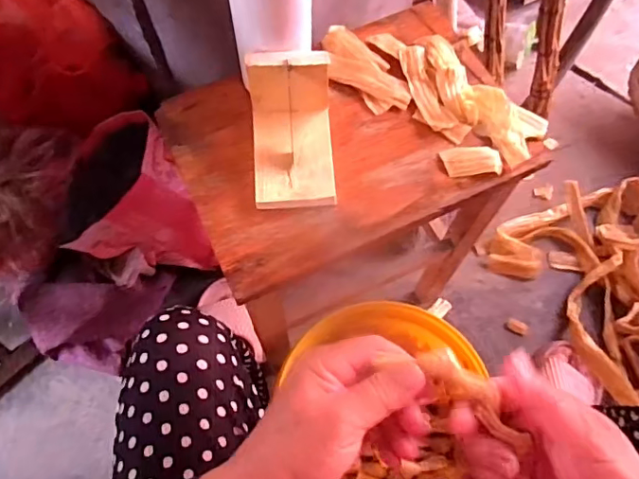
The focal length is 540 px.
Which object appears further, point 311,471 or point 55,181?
point 55,181

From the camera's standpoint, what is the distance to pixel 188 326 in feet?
1.418

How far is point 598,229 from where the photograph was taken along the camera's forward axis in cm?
93.0

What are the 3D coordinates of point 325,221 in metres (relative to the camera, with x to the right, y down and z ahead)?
(0.005, -0.016, 0.505)

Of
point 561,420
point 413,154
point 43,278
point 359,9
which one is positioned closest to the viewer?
point 561,420

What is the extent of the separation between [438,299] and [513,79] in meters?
0.479

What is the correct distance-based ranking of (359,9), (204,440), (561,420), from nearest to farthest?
1. (561,420)
2. (204,440)
3. (359,9)

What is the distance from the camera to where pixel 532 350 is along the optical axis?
2.924ft

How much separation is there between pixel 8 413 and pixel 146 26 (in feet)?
2.072

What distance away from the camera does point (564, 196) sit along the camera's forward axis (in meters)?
0.965

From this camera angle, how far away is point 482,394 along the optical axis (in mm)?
310

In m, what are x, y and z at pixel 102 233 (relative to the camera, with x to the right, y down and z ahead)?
(-0.308, -0.009, 0.759)

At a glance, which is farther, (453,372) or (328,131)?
(328,131)

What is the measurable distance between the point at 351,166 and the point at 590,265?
22.37 inches

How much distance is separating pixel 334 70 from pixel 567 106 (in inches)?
25.99

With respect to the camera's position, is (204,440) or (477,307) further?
(477,307)

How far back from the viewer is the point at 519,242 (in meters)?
0.922

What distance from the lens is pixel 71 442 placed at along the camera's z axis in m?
0.833

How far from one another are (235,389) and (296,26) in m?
0.314

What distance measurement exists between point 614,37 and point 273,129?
0.900m

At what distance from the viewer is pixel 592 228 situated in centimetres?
93.5

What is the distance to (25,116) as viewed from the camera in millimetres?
908

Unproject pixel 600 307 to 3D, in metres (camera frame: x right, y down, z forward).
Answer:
(0.447, 0.108, 0.882)
